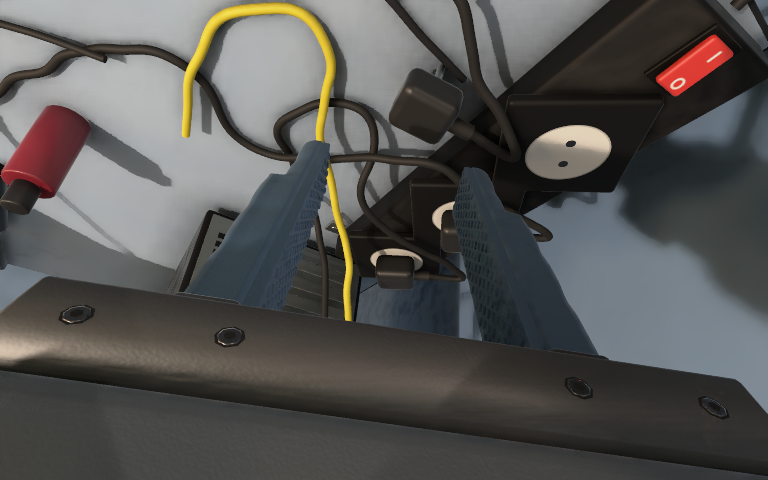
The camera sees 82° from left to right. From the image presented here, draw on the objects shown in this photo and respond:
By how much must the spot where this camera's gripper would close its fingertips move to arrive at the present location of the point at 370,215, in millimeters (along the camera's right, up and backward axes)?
(-15, -9, -145)

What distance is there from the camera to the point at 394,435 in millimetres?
61

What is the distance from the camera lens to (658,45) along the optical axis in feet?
0.735

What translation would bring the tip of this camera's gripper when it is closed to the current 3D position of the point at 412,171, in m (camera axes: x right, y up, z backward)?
(0.019, 0.028, -0.157)

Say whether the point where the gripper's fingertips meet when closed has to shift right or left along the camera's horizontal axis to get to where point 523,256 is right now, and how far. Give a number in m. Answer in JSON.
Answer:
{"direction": "right", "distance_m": 0.038}

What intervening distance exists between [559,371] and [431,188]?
0.256m

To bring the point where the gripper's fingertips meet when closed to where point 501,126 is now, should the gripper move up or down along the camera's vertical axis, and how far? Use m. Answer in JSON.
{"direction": "up", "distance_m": 0.038}

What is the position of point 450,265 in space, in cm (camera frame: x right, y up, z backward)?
(5.9, -2.3, -39.8)

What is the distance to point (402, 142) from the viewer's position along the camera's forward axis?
340 millimetres

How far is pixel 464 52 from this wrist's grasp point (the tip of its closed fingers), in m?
0.113

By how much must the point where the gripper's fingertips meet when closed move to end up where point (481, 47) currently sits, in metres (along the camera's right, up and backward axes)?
(0.053, 0.086, -0.058)

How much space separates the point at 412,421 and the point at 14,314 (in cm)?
6.3

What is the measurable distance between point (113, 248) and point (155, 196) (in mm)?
165

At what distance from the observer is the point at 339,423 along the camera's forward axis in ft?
0.200

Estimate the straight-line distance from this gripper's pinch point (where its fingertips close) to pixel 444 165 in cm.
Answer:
10.6

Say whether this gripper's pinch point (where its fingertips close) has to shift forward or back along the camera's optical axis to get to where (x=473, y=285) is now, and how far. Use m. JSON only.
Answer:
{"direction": "back", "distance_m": 0.052}

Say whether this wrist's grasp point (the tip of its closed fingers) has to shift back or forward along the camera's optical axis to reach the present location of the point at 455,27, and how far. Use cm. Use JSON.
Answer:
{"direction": "forward", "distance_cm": 4.8}

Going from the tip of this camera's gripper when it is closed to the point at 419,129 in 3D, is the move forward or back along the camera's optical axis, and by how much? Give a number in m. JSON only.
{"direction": "forward", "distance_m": 0.061}

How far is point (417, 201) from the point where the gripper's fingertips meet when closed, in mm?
138

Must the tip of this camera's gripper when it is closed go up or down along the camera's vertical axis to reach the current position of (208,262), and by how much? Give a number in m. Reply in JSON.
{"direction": "down", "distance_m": 0.034}
